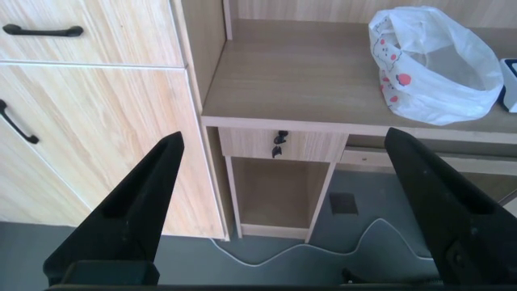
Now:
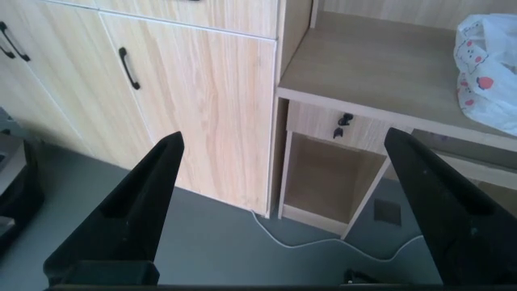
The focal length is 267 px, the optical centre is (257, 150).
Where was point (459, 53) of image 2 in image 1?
[375, 52]
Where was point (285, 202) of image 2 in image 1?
[242, 222]
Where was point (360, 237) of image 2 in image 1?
[322, 235]
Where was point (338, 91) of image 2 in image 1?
[267, 109]
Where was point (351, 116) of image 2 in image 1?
[286, 133]
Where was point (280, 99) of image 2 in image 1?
[208, 127]
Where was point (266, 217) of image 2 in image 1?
[227, 239]
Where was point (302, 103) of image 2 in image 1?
[232, 128]
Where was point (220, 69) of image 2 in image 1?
[130, 107]
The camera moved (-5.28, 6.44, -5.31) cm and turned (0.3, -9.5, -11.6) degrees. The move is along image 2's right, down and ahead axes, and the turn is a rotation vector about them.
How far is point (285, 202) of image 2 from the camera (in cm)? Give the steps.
In image 1: (242, 222)
Lens distortion: small
Corrected for the turn = (242, 222) rotated by (-0.3, 9.5, 11.6) degrees = (272, 223)
Shift in y = 223 - 202 = 21 px
Pixels from centre = 223 - 150 = 73 px
Depth = (focal length * move down - pixels from centre * move ahead) / shift = (267 * 6.44 - 73 * (-5.31)) / 21 = (1719.48 - (-387.63)) / 21 = 2107.11 / 21 = 100.3 cm
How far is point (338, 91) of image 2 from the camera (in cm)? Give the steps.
In image 1: (267, 109)
Lens distortion: small
Corrected for the turn = (267, 109) rotated by (-0.3, 9.5, 11.6) degrees = (320, 117)
Shift in y = 117 - 91 = 26 px
Pixels from centre = 117 - 150 = -33 px
Depth = (focal length * move down - pixels from centre * move ahead) / shift = (267 * 6.44 - (-33) * (-5.31)) / 26 = (1719.48 - 175.23) / 26 = 1544.25 / 26 = 59.4 cm
